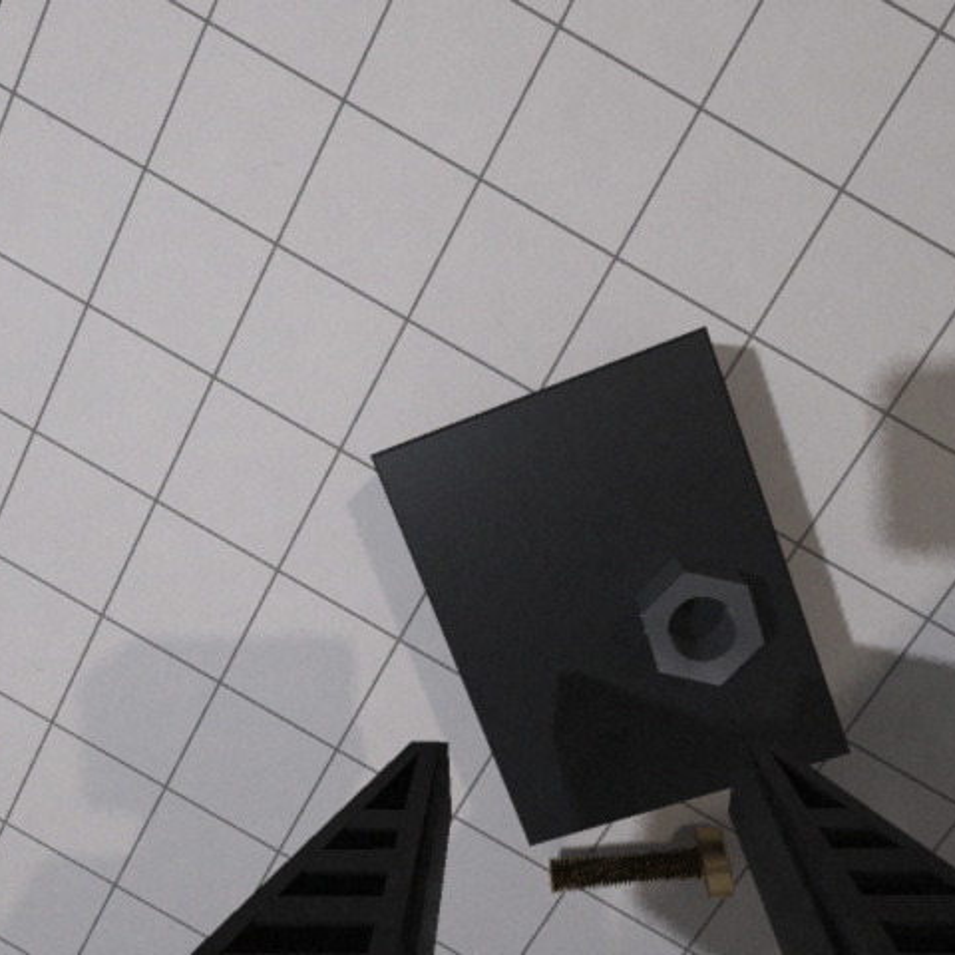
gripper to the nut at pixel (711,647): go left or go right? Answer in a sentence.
Aligning the TCP with the nut at pixel (711,647) requires a shift to the right.

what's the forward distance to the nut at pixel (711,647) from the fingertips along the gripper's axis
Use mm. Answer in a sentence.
The fingertips would draw level with the nut at pixel (711,647) after a forward move of 28mm.

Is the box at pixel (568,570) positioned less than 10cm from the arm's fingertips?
Yes

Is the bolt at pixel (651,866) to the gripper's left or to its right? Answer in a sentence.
The lateral correction needed for the bolt at pixel (651,866) is to the right.

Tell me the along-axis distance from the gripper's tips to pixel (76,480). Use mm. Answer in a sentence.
Depth-wise, along the approach, pixel (76,480) lies in front of the fingers by 80mm.

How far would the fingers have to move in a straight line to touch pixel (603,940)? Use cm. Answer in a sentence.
Distance from the claw tips to pixel (603,940) is estimated at 11.3cm.

